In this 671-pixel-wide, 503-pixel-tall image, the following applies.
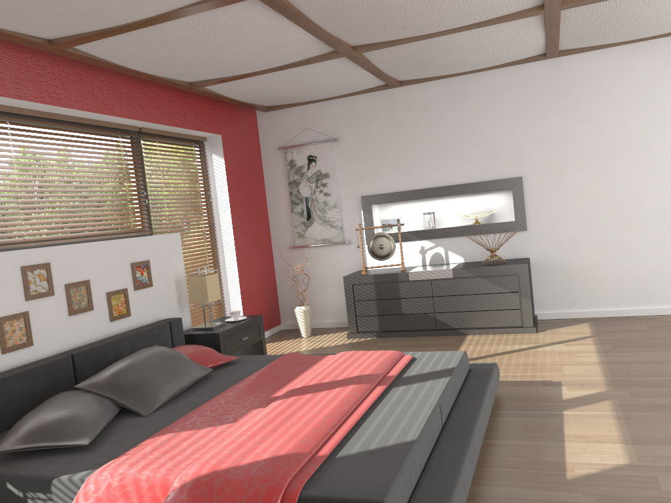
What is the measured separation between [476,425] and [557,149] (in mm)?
3517

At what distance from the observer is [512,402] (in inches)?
134

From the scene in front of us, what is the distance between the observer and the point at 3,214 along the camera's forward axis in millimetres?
3532

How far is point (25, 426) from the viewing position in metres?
2.54

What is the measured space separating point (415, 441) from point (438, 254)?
376cm

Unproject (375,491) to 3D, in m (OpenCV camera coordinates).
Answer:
(0.13, 0.76, 1.84)

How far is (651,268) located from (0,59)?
5254mm

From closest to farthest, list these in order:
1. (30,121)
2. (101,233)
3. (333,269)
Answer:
(30,121)
(101,233)
(333,269)

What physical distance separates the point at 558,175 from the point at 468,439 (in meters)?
3.59

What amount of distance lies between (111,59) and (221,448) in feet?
9.01

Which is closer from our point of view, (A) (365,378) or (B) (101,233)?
(A) (365,378)

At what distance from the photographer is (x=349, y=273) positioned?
6.18m

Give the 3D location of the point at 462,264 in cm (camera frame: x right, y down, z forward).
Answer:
(121, 12, 554)

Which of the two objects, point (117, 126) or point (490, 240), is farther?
point (490, 240)

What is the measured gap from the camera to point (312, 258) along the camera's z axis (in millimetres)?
6307

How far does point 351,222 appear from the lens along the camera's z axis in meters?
6.11

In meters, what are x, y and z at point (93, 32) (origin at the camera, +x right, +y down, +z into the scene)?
(-1.36, -1.23, 3.27)

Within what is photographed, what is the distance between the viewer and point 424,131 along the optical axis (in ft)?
18.9

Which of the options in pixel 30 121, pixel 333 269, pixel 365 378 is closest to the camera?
pixel 365 378

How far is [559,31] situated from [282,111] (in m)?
2.98

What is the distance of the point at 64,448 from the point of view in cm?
255

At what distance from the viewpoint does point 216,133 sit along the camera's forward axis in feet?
18.3

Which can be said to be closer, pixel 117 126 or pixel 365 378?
pixel 365 378
